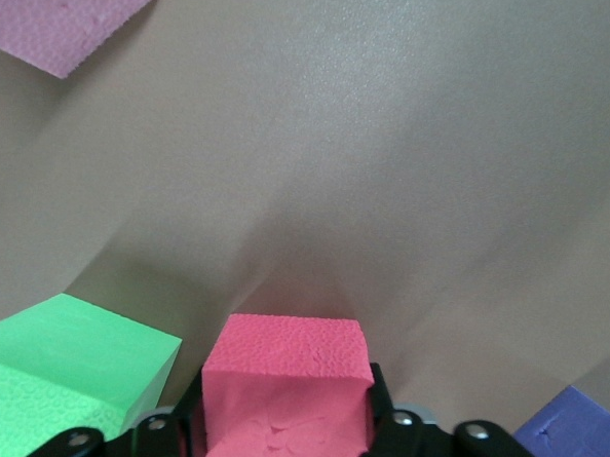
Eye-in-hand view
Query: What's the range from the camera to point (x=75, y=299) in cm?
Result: 18.5 cm
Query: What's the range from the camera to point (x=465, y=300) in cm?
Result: 18.7 cm
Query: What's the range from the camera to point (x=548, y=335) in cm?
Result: 18.9 cm
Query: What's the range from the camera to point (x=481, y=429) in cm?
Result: 10.2 cm
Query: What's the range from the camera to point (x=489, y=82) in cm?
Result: 17.6 cm
